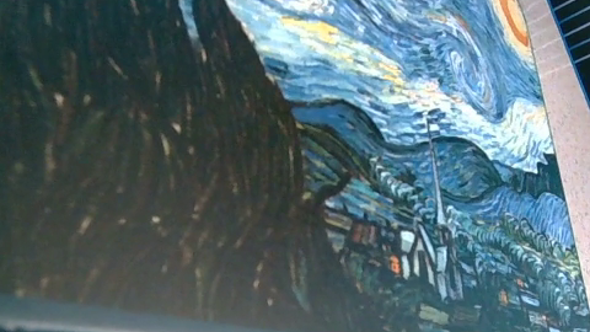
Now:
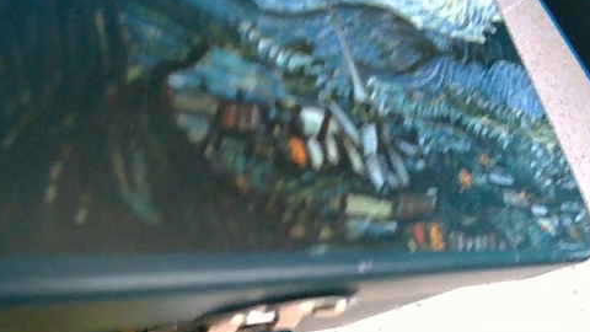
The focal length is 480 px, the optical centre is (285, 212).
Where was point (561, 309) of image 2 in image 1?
hidden
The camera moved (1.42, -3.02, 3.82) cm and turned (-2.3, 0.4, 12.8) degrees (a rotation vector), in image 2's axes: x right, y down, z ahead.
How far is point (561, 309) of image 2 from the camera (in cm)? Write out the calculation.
Match in image 1: hidden, so can't triangulate
Depth by eye ~ 25.0 cm
